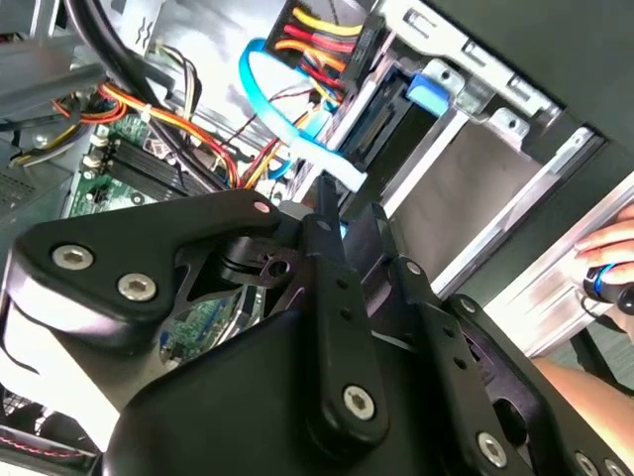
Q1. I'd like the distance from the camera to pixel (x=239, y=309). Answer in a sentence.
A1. Pixel (x=239, y=309) sits about 32.6 centimetres away.

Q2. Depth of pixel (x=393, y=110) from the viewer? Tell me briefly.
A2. Roughly 16.6 centimetres.

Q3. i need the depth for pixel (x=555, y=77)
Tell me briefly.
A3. 13.7 centimetres.

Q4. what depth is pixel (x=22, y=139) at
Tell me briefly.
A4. Depth: 32.5 centimetres.

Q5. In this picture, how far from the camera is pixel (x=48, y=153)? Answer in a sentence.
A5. I'd say 31.1 centimetres.

